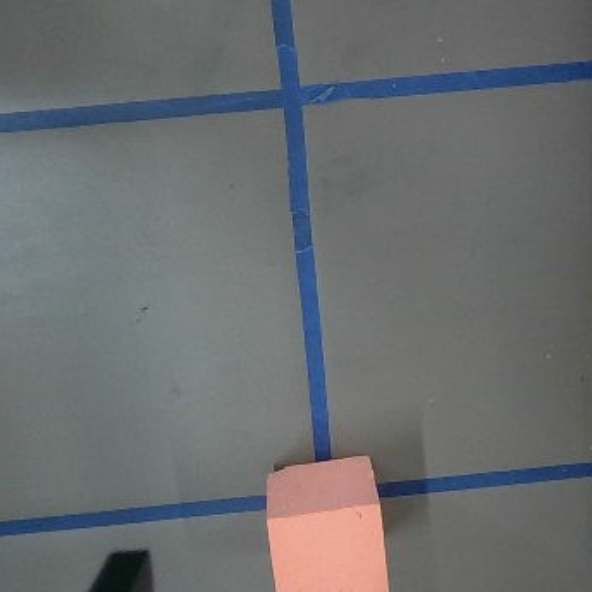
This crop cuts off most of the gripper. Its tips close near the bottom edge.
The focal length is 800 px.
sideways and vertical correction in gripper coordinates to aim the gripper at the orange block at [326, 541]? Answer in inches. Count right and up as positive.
-0.6, -4.5
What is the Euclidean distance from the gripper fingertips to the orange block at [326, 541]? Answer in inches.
11.1
